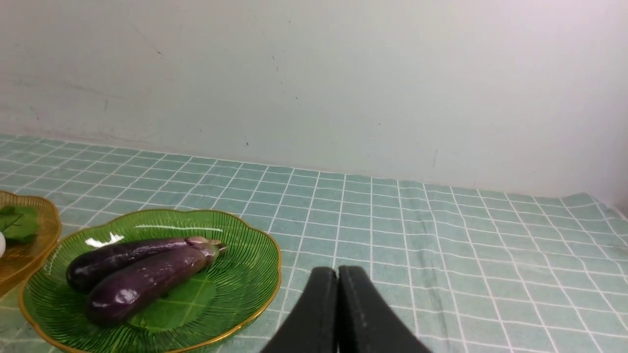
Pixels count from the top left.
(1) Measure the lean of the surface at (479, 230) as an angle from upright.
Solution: 90°
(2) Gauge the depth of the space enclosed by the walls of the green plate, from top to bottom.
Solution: 1.5 in
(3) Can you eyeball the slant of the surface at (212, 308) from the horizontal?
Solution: 4°
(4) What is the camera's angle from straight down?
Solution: 65°
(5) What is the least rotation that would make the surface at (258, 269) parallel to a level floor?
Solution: 33°
